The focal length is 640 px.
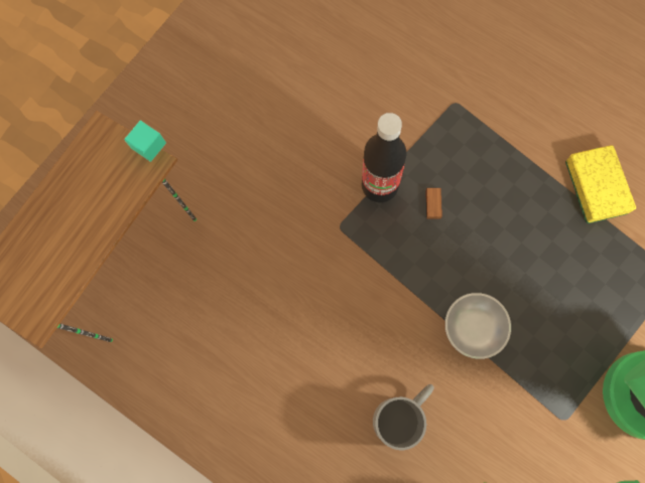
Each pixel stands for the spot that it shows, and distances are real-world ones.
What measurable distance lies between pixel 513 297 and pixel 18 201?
0.795 meters

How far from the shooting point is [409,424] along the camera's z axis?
0.934 metres

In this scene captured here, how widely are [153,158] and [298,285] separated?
303mm

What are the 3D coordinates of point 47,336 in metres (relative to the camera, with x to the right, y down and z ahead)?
(-0.322, 0.112, 0.769)

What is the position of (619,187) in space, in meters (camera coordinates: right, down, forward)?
(0.464, -0.084, 0.983)

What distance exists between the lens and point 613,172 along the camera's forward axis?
0.989 meters

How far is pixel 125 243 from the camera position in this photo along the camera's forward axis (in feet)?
3.350

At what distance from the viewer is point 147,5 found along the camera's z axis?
2.113 metres

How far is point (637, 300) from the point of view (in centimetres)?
96.9

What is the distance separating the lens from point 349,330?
0.975 metres

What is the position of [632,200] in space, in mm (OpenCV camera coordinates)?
(481, -63, 977)

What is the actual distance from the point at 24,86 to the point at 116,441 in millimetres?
1600

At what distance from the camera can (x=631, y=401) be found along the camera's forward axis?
2.954 feet

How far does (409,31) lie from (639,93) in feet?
1.314

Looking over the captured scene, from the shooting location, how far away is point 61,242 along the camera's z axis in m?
0.797

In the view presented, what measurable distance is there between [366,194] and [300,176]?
0.111m

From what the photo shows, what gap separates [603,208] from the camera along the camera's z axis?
3.200 ft

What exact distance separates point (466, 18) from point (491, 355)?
0.580m
